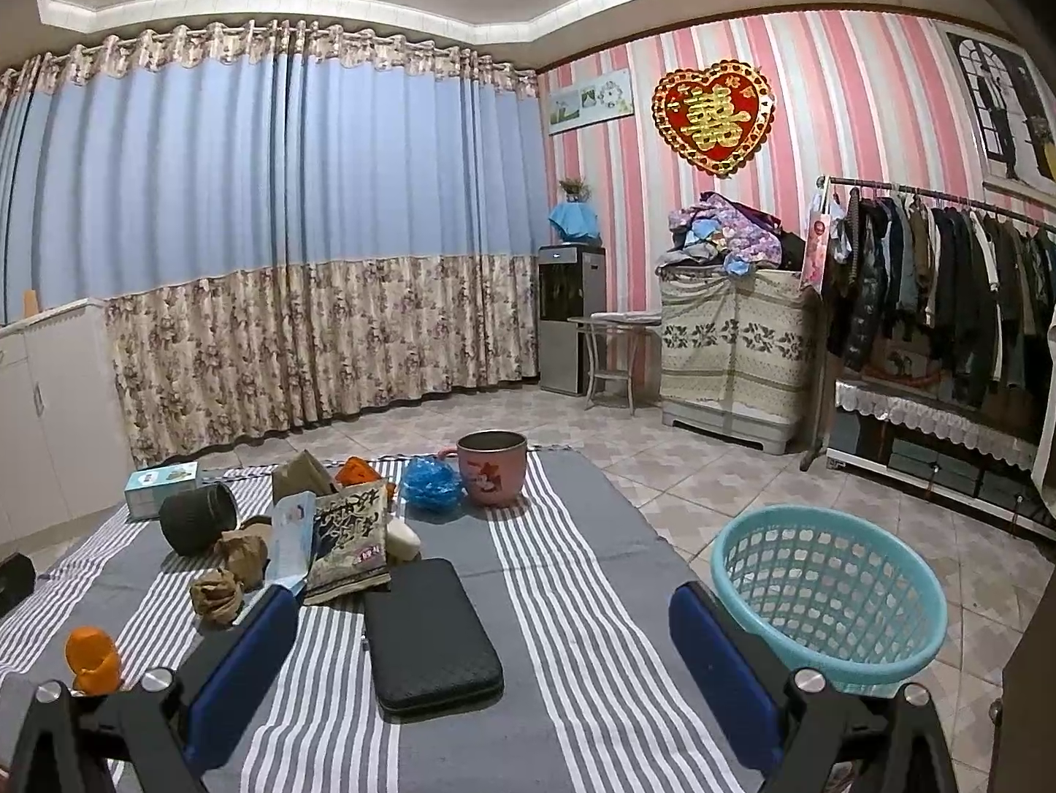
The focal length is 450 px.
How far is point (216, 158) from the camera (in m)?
1.705
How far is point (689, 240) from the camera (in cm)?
193.3
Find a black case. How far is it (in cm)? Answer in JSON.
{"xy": [433, 638], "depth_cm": 28.6}
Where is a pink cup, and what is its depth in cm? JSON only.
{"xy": [491, 467], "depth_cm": 47.6}
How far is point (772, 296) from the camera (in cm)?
163.8
